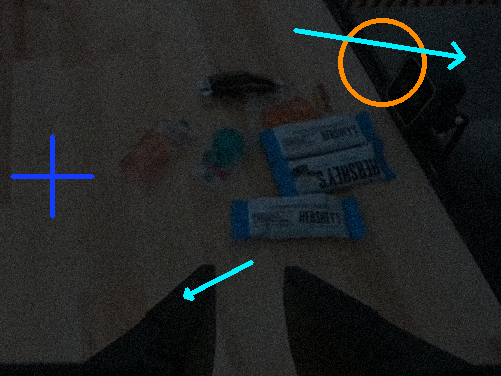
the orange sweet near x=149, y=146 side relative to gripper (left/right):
Left.
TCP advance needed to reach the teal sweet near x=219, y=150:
8.2 inches.
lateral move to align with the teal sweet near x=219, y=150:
0.3 inches to the left.
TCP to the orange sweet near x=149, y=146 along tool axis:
8.6 inches.
